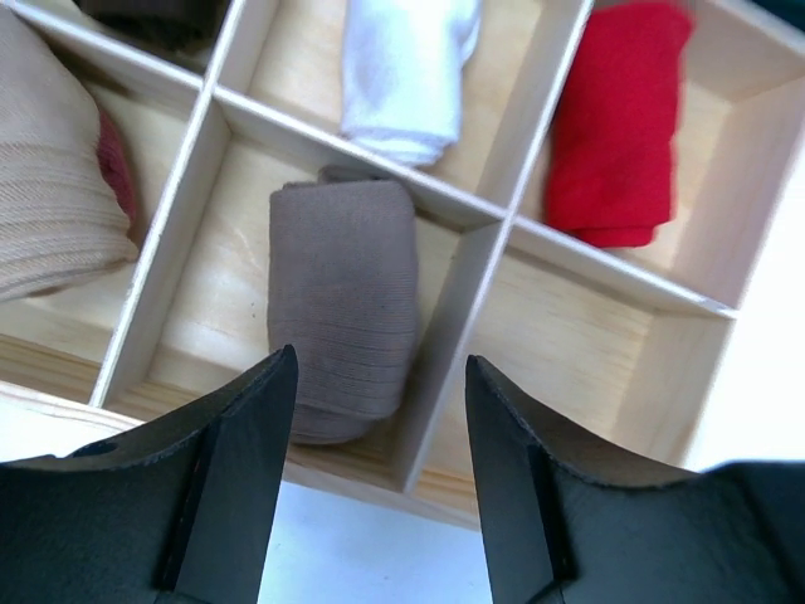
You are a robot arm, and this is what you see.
Input: If you covered the half of the photo that does show the part of the red cloth at (608, 191), which half would stay visible, left or right?
Output: left
Input: Measured horizontally, which side edge of the photo is a longer distance from the red cloth at (608, 191): left or right?
Output: left
